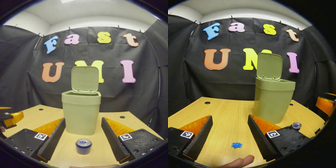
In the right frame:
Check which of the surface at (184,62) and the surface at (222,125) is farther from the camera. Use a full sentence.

From the camera's viewpoint, the farther of the surface at (184,62) and the surface at (222,125) is the surface at (184,62).

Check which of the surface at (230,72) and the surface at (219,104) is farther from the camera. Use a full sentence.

From the camera's viewpoint, the farther of the surface at (230,72) and the surface at (219,104) is the surface at (230,72).

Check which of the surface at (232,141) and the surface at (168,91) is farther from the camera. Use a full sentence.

From the camera's viewpoint, the farther of the surface at (232,141) and the surface at (168,91) is the surface at (168,91).

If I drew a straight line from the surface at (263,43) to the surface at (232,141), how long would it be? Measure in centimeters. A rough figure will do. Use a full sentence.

Measured point to point, the surface at (263,43) and the surface at (232,141) are 101 centimetres apart.

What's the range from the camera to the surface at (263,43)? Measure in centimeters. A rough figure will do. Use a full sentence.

From where the picture was taken, the surface at (263,43) is about 77 centimetres away.

